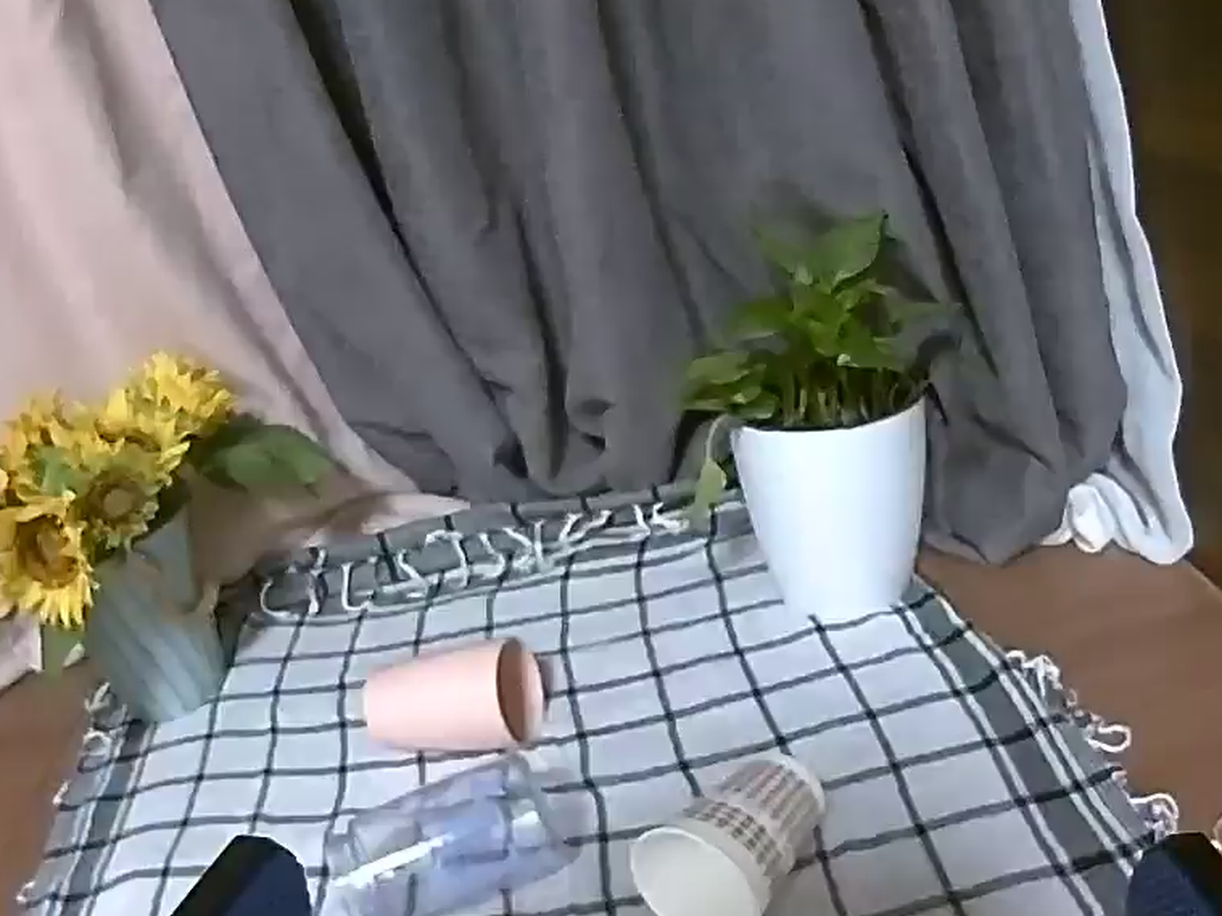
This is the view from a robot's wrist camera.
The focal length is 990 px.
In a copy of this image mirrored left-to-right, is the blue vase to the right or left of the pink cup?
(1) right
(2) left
(1)
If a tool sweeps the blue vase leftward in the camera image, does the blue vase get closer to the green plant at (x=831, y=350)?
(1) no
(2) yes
(1)
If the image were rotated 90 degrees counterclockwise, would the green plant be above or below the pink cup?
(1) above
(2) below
(1)
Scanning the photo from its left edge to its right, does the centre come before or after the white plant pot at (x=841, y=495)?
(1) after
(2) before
(2)
